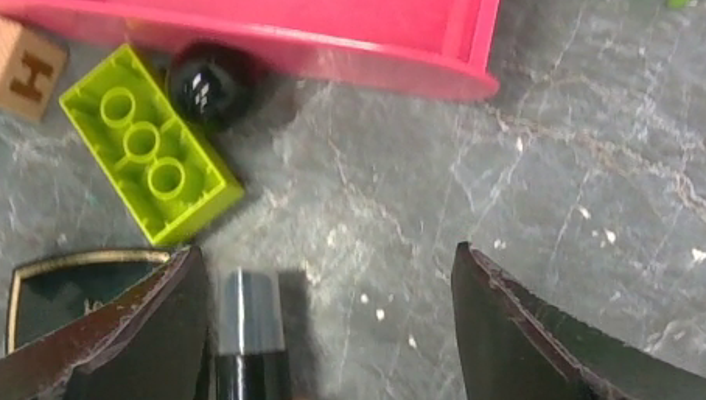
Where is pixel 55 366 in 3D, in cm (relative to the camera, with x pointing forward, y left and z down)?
(8.3, 3.7, 2.1)

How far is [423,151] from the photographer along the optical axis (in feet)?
0.75

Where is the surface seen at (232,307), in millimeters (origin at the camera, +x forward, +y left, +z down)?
(206, 37, 33)

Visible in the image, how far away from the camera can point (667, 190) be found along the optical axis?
21.4 centimetres

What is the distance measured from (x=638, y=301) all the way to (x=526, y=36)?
0.09m

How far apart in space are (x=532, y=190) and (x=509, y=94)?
3.4cm

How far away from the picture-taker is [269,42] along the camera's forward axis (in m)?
0.20

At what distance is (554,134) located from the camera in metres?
0.22

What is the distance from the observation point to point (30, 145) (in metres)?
0.26

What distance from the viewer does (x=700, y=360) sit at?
205 mm

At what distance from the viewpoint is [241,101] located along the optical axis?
214 mm

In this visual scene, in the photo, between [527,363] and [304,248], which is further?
[304,248]

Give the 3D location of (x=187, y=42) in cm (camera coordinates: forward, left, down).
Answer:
(21.8, 5.4, -5.2)

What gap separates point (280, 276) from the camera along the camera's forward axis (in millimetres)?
231

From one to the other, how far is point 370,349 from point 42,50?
16.0 cm

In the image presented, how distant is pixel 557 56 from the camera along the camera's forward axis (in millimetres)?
226

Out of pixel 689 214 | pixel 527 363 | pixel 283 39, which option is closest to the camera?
pixel 527 363

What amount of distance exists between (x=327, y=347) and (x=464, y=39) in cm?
11.0

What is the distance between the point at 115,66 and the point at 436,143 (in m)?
0.11

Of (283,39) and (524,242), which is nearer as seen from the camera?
(283,39)

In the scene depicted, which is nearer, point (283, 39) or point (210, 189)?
point (283, 39)

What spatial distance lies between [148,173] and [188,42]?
4.5 cm

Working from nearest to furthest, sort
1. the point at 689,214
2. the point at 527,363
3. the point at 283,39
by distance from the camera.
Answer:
the point at 527,363
the point at 283,39
the point at 689,214
